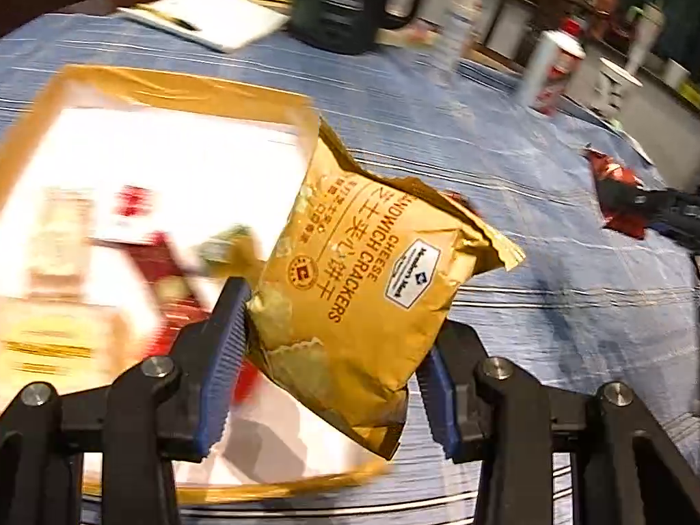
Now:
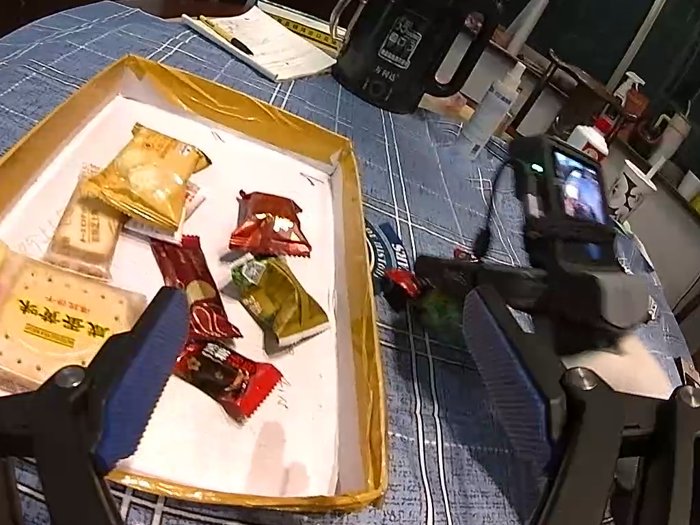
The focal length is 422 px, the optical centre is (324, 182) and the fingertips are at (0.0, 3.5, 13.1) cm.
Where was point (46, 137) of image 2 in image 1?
[4, 170]
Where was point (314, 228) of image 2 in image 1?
[286, 193]
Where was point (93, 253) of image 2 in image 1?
[66, 276]
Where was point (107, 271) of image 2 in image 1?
[83, 290]
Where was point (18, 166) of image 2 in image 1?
out of view
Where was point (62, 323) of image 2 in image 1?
[47, 354]
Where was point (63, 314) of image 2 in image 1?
[46, 345]
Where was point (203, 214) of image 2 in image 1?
[168, 207]
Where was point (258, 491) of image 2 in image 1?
[271, 478]
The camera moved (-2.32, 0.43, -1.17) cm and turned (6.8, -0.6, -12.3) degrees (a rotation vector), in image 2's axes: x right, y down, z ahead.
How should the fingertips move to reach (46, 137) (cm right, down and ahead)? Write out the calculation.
Match in image 1: (4, 170)
Lens distortion: too large to triangulate
Depth ≈ 23.4 cm
Right of the camera ≈ -18.3 cm
Down from the camera ≈ -3.0 cm
Offset = (right, down, depth) − fingertips = (-18.3, -3.0, 23.4) − (0.0, 3.5, 13.1) = (-18.3, -6.5, 10.3) cm
Would the fingertips close on that exact spot? no
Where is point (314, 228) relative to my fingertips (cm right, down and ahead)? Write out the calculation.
Match in image 1: (286, 193)
Lens distortion: small
Corrected for the turn = (286, 193) rotated by (-6.8, 0.6, 12.3) degrees = (283, 235)
Shift in x = 283 − 314 = -31 px
Pixels from centre = 283 − 324 = -41 px
Depth = (focal length × move right − pixels from centre × move ahead) / shift = (422 × (-2.32) − (-41) × (-1.17)) / (-31) = (-979.04 − 47.97) / (-31) = -1027.01 / (-31) = 33.1 cm
Right of the camera = (x − centre x) × depth / focal length = (314 − 324) × 33.1 / 422 = -0.8 cm
Down from the camera = (y − centre y) × depth / focal length = (228 − 182) × 33.1 / 422 = 3.6 cm
Offset = (right, down, depth) − fingertips = (-0.8, 3.6, 33.1) − (0.0, 3.5, 13.1) = (-0.8, 0.1, 20.0) cm
Would the fingertips close on that exact spot? no
